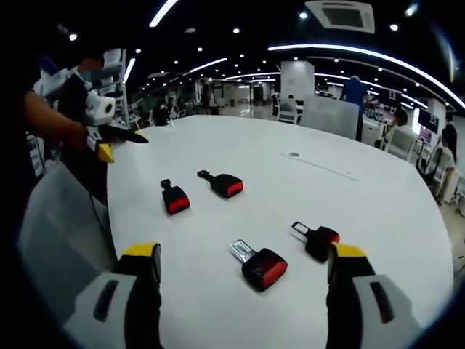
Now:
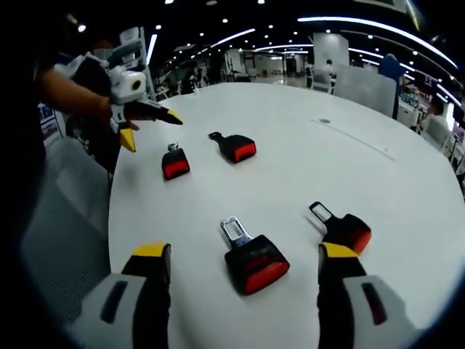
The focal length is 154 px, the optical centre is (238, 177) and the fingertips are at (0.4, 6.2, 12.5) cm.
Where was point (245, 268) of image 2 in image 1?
[260, 270]
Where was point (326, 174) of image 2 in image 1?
[300, 201]
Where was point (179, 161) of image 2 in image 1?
[181, 199]
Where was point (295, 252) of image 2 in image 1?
[288, 257]
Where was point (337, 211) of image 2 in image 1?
[312, 226]
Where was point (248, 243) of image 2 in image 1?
[256, 254]
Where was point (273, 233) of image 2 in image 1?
[270, 246]
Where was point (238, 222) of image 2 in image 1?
[244, 242]
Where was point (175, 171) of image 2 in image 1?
[178, 207]
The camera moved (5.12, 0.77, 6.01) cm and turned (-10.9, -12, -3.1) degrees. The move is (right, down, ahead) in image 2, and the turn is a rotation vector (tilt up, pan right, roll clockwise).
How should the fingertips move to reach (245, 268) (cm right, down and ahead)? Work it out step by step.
In image 1: (260, 270)
Lens distortion: large, but it mostly cancels out here
Without the rotation = (260, 270) rotated by (10.9, 12, 3.1) degrees = (287, 239)
Shift in x = 287 - 245 = 42 px
Pixels from centre = 287 - 238 = 49 px
Depth = (focal length * move right - pixels from centre * move ahead) / shift = (154 * 5.12 - 49 * 6.01) / 42 = (788.48 - 294.49) / 42 = 493.99 / 42 = 11.8 cm
Right of the camera ≈ 0.6 cm
Down from the camera ≈ 8.0 cm
From the fingertips = (right, down, depth) - fingertips = (0.6, 8.0, 11.8) - (0.4, 6.2, 12.5) = (0.2, 1.8, -0.7) cm
Between the fingers? no
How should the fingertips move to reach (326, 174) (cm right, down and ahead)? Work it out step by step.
In image 1: (300, 201)
Lens distortion: too large to triangulate
Depth by eye ≈ 22.3 cm
Right of the camera ≈ 14.5 cm
Down from the camera ≈ -0.5 cm
From the fingertips = (right, down, depth) - fingertips = (14.5, -0.5, 22.3) - (0.4, 6.2, 12.5) = (14.1, -6.7, 9.8) cm
Between the fingers? no
